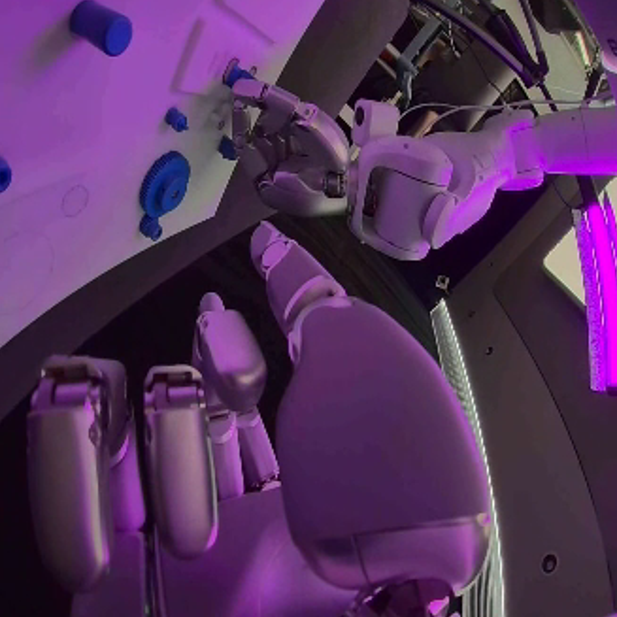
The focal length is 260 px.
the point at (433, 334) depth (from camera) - 115 in
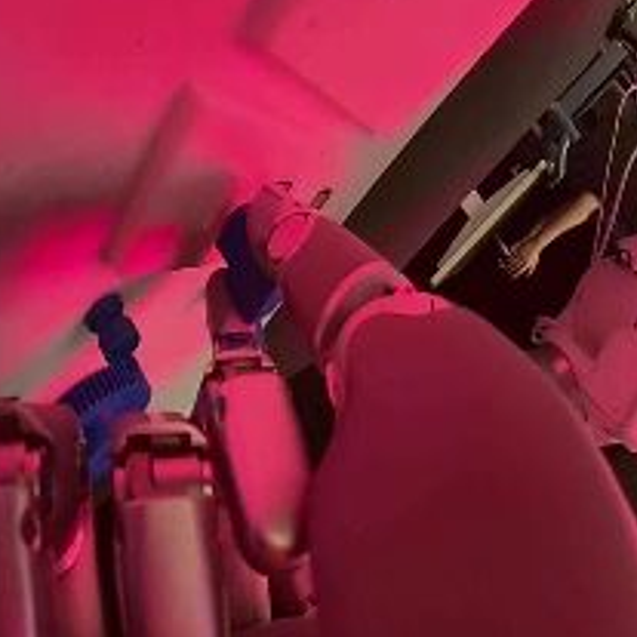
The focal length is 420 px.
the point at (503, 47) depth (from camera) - 9 in
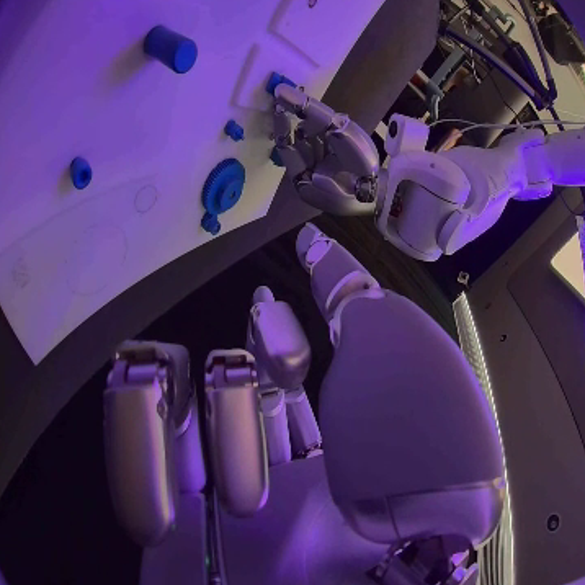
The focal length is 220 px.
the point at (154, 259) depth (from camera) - 9 in
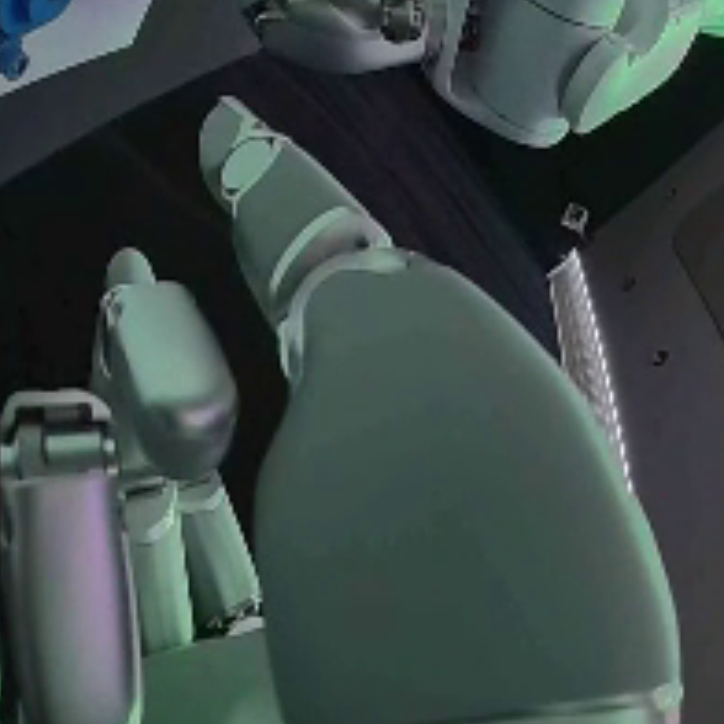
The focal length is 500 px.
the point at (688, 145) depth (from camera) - 107 in
